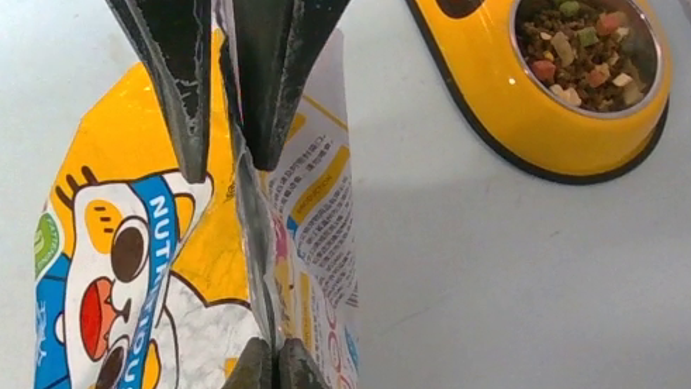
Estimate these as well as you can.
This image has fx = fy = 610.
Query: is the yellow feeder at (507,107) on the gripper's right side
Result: Yep.
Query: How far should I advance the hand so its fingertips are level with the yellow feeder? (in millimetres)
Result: Roughly 331 millimeters.
